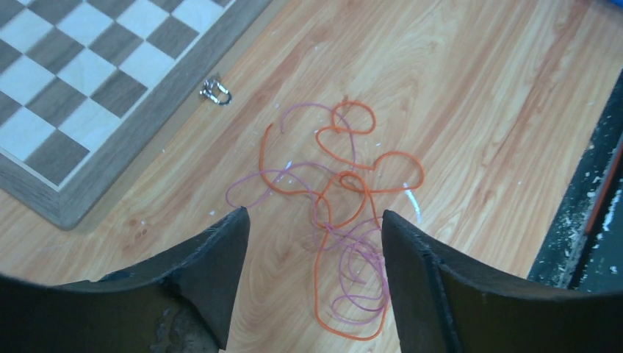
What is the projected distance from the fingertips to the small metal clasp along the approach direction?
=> 14.2 cm
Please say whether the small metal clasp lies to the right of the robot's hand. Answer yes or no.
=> no
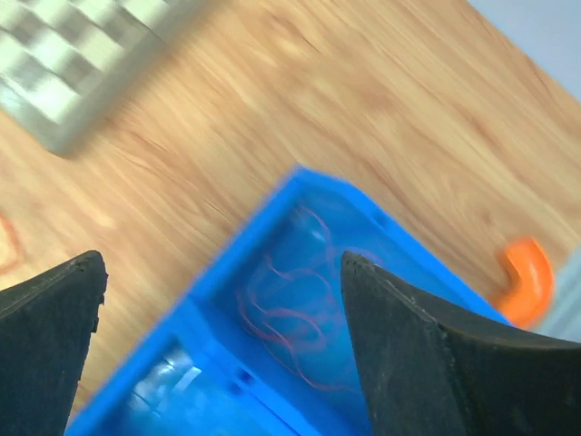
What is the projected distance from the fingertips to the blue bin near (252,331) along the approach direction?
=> 6.7 cm
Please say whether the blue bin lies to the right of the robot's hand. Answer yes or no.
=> yes
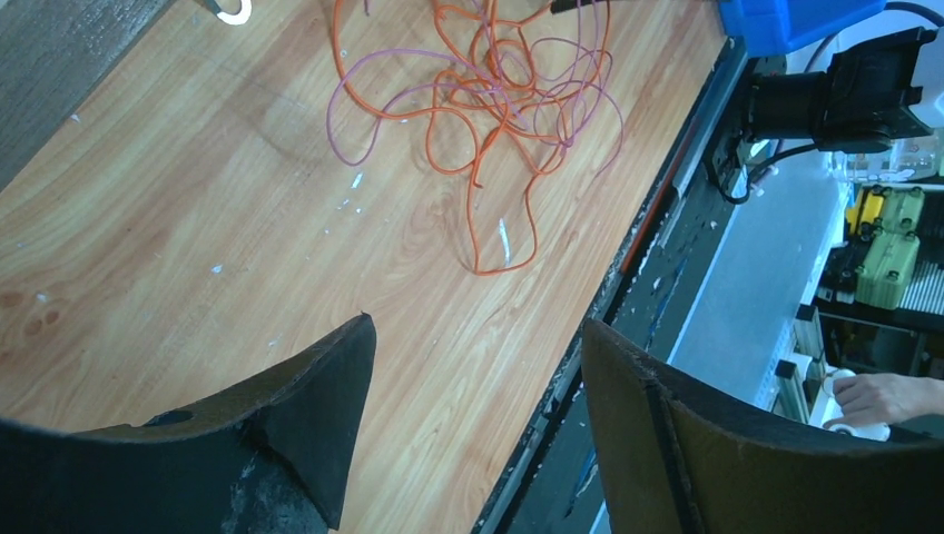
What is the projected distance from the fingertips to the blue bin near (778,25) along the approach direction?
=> 33.5 cm
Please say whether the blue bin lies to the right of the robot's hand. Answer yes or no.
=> yes
